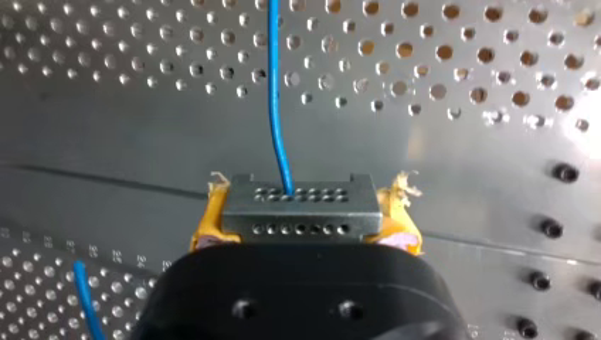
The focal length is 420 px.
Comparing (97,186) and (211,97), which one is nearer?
(211,97)

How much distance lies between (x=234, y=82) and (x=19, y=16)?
15.9 cm

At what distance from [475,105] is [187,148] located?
0.171 metres

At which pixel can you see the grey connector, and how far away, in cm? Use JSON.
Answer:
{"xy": [298, 213], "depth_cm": 11.2}

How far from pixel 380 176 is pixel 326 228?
0.437ft

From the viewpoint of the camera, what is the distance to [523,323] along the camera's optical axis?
9.39 inches

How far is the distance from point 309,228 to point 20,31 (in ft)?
0.909

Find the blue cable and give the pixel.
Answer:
[274,92]

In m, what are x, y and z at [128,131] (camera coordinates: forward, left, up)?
(0.279, 0.112, 0.029)

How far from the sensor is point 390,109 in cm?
23.2

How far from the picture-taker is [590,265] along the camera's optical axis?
22.3 centimetres

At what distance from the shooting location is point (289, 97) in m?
0.245

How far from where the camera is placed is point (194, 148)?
0.269 meters

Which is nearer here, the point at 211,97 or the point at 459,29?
the point at 459,29

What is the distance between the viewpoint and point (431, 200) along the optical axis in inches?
9.34

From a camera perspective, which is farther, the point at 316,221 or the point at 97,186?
the point at 97,186

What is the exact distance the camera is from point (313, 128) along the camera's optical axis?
24.6 cm

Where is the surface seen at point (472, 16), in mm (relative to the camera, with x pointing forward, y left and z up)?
(212, -86, 79)

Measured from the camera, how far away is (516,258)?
9.13 inches
